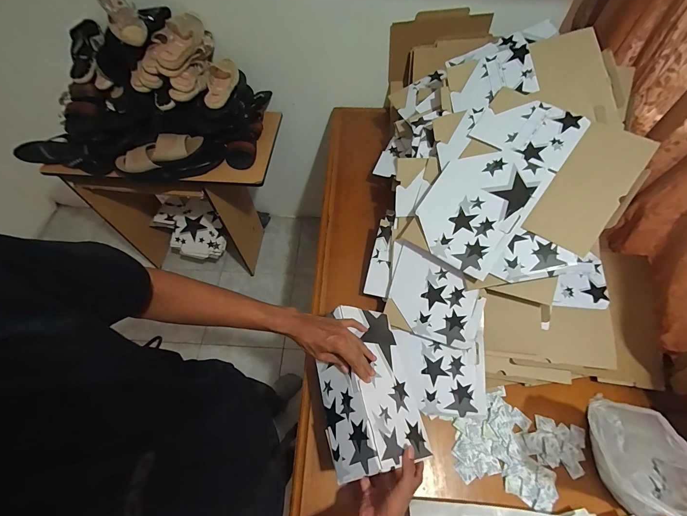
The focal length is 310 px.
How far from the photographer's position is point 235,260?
66.53 inches

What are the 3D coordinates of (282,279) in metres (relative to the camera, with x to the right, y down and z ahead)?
(-0.332, 0.119, 1.673)

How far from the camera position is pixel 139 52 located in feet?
2.836

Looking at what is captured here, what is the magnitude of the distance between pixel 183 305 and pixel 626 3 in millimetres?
1193

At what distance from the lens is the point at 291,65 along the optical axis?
1090 millimetres

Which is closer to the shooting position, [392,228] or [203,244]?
[392,228]

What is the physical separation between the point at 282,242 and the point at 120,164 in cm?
88.5

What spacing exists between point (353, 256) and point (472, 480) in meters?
0.568

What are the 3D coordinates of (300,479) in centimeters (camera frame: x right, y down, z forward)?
(-8.6, 44.0, 60.8)

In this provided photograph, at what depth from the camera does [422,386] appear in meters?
0.675

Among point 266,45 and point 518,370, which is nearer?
point 518,370

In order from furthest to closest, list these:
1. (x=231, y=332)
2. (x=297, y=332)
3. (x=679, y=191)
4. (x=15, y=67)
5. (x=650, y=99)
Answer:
(x=231, y=332) > (x=15, y=67) > (x=650, y=99) > (x=679, y=191) > (x=297, y=332)

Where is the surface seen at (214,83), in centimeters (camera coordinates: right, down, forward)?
(-40.7, -54.9, 96.8)

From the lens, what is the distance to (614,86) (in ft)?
2.184

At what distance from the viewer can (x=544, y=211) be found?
24.77 inches

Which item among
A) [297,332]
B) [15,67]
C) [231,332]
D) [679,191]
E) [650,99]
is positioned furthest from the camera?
[231,332]

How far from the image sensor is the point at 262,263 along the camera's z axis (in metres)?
1.734

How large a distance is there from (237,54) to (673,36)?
3.748 feet

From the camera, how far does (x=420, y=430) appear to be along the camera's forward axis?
555 millimetres

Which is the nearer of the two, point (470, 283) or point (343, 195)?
point (470, 283)

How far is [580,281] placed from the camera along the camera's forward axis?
71.1 centimetres

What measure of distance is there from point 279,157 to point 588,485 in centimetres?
151.1

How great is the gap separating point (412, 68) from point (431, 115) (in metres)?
0.408
